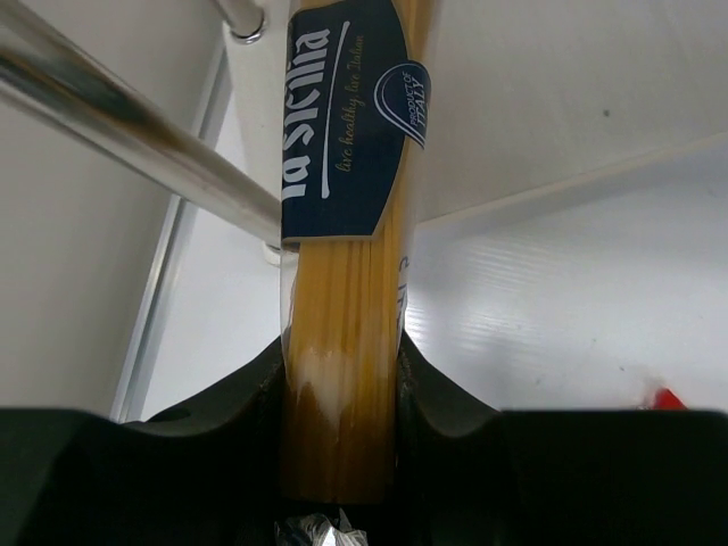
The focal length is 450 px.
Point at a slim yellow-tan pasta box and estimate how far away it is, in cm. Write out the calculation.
Position in the image: (341, 171)
Edges: (282, 244), (406, 253)
Span in the image = √((406 − 282)² + (253 − 244)²) = 124 px
Real span ≈ 3.2 cm
Distance from the camera = focal length × real span ÷ span in the image = 450 × 3.2 ÷ 124 = 11.6 cm
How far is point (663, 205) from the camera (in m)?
0.285
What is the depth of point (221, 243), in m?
0.365
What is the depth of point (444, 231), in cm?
31.9
